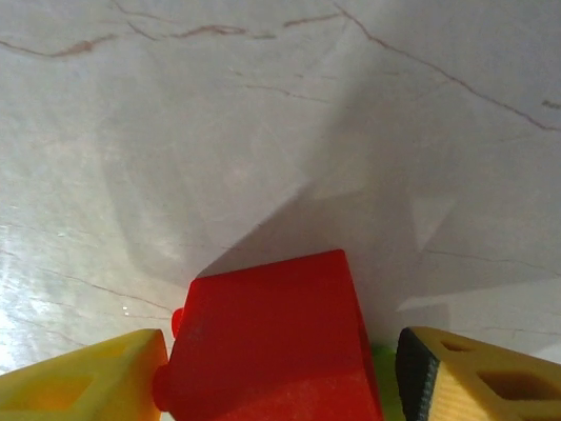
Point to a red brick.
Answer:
(277,373)

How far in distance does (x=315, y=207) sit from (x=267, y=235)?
13 millimetres

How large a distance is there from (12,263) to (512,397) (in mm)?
112

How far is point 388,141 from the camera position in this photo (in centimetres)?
8.1

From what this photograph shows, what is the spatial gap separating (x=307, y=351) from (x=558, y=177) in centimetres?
6.2

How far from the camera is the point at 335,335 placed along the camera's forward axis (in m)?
0.077

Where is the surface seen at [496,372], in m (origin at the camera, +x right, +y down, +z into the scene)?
(0.037, 0.028, 0.072)

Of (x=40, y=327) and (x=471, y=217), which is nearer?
(x=471, y=217)

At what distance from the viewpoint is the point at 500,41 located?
0.230ft

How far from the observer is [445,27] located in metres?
0.069

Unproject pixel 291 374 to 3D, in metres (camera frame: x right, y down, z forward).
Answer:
(0.002, 0.028, 0.072)

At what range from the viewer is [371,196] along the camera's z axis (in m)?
0.088

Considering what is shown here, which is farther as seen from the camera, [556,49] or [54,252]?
[54,252]

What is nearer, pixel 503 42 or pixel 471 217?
pixel 503 42

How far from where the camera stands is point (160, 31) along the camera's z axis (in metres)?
0.070

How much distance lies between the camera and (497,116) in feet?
0.255

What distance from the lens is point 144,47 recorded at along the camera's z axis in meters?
0.072

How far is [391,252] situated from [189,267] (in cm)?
4.8
